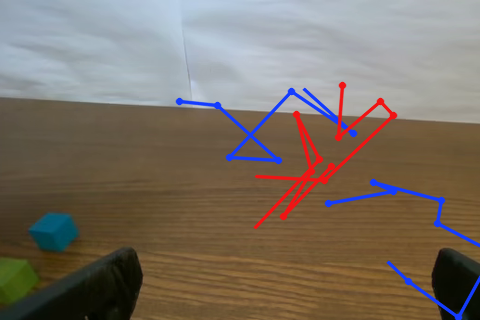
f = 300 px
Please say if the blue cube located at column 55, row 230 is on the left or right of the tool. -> Left.
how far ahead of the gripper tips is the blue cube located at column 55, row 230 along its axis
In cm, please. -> 16.1 centimeters.
